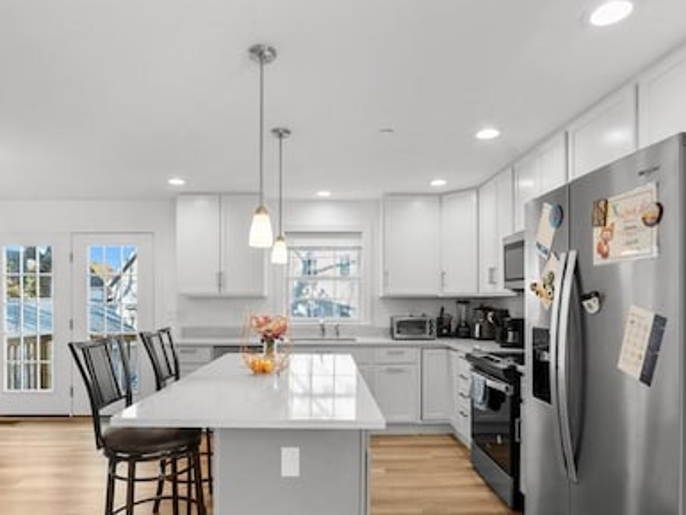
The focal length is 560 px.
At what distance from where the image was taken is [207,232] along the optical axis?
17.5ft

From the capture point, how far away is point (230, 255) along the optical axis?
5314 mm

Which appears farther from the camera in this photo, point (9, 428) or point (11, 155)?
point (9, 428)

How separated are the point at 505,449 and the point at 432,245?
244 centimetres

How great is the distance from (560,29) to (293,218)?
3601 mm

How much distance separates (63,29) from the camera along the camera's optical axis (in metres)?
2.25

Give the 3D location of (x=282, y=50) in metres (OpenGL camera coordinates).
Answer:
(-0.26, 0.88, -2.45)

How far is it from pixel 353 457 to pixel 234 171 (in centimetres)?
302

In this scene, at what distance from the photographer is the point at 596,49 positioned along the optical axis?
2.46 meters

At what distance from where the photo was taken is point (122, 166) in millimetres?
4373

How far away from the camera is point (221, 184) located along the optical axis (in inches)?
198

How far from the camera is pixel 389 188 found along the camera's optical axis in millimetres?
5155

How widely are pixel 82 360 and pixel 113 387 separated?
0.33 meters

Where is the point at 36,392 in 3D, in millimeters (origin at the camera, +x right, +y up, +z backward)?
(-3147, -1391, -5509)

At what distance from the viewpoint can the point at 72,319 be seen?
560 cm

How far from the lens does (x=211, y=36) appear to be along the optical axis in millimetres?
2326

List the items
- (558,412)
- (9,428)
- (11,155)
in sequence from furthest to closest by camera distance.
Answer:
1. (9,428)
2. (11,155)
3. (558,412)

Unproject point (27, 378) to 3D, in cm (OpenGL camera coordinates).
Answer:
(-325, -125, -553)

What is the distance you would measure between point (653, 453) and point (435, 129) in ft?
7.75

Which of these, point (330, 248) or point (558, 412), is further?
point (330, 248)

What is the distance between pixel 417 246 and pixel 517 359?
76.7 inches

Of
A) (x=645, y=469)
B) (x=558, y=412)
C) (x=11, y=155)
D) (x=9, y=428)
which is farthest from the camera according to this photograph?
(x=9, y=428)
